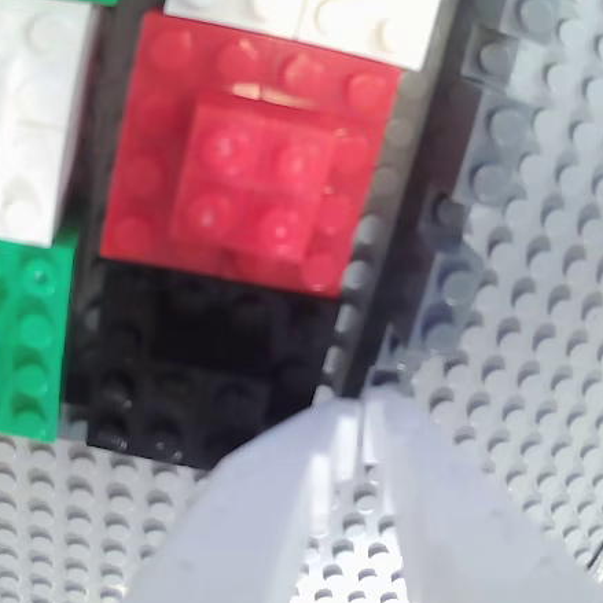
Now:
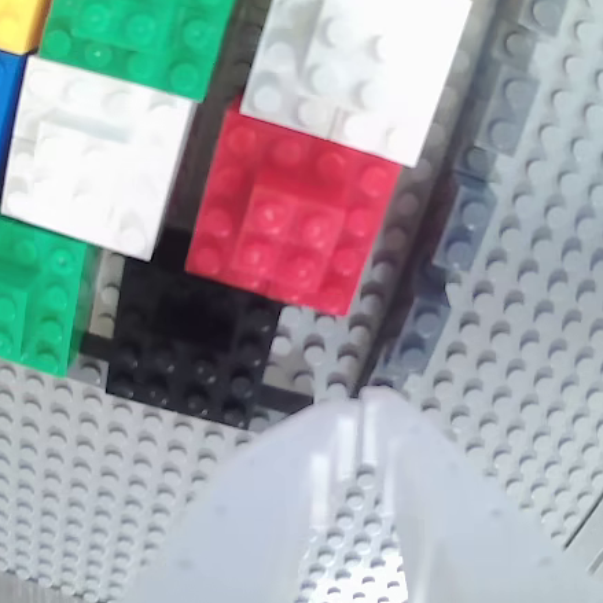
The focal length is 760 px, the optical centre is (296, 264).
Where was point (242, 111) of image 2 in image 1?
[168, 11]
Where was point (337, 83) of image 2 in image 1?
out of view
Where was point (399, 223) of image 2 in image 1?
[388, 159]
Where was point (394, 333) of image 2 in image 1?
[404, 307]
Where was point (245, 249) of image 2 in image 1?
[189, 206]
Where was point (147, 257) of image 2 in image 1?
[47, 241]
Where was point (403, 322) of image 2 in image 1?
[420, 290]
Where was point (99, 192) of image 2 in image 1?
out of view
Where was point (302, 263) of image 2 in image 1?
[280, 216]
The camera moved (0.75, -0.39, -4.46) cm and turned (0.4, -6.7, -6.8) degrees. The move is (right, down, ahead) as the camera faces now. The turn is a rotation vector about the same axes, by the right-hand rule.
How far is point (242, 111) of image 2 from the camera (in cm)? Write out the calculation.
In image 1: (168, 11)
Lens distortion: too large to triangulate
Depth ≈ 12.8 cm
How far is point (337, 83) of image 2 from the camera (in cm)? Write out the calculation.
In image 1: out of view, so can't triangulate
Depth ≈ 11.4 cm
